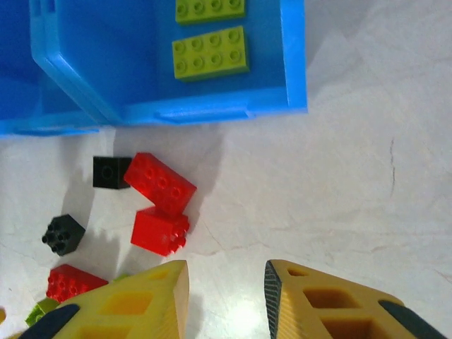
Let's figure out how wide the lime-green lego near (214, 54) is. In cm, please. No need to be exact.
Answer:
4 cm
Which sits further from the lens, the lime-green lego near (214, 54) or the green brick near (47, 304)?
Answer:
the green brick
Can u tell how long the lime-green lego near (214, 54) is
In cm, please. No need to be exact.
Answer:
6 cm
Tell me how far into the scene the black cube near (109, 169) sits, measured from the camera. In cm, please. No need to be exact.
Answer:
27 cm
